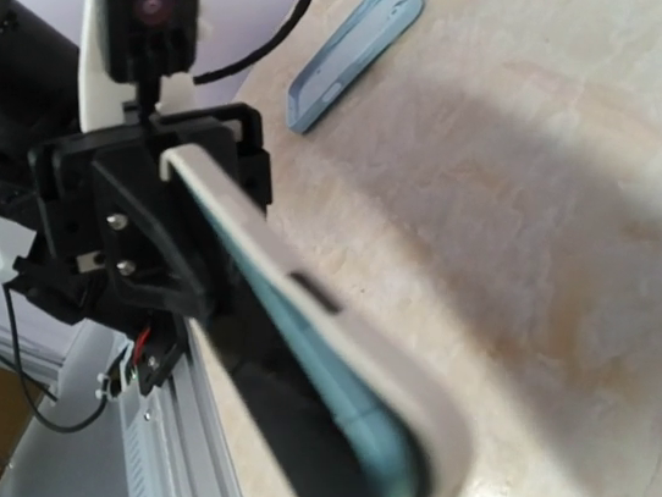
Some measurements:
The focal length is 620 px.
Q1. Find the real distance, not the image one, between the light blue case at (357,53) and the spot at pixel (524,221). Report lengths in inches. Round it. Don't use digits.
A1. ten inches

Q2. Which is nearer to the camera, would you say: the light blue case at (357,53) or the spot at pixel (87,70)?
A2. the spot at pixel (87,70)

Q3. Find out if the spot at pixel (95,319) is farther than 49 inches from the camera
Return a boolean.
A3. false

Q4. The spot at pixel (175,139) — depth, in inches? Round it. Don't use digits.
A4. nine inches

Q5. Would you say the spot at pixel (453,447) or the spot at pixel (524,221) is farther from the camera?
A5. the spot at pixel (524,221)

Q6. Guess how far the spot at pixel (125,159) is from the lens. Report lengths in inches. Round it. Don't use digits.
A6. nine inches

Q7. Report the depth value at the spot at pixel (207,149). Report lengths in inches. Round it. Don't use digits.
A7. nine inches

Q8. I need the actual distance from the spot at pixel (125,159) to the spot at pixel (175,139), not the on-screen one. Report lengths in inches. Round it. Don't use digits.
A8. one inch

